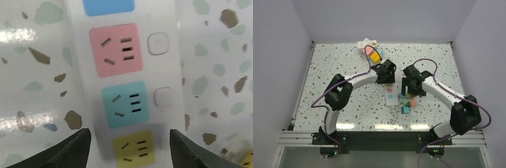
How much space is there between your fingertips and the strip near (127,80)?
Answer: Approx. 4.0 centimeters.
